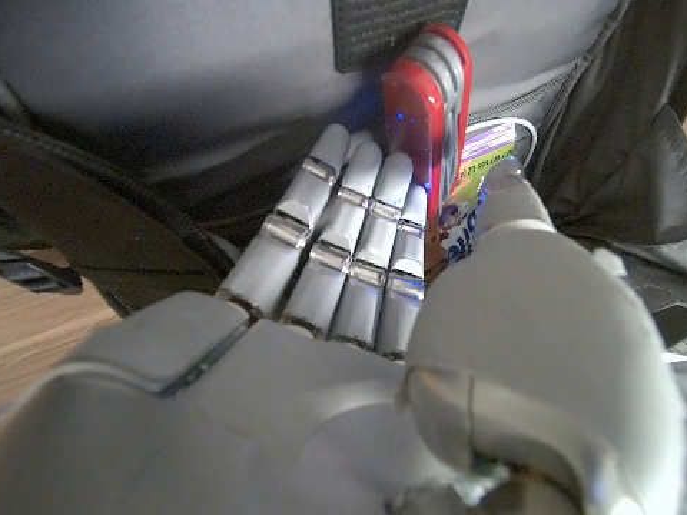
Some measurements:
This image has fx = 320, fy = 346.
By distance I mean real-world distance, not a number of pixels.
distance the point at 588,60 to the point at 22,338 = 48.5 centimeters.
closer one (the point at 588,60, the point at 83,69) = The point at 83,69.
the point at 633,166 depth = 20.2 centimeters.
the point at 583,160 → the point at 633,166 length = 3.9 centimeters.
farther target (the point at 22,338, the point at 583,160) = The point at 22,338.
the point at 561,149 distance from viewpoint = 25.3 centimeters.
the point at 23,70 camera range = 10.7 centimeters.
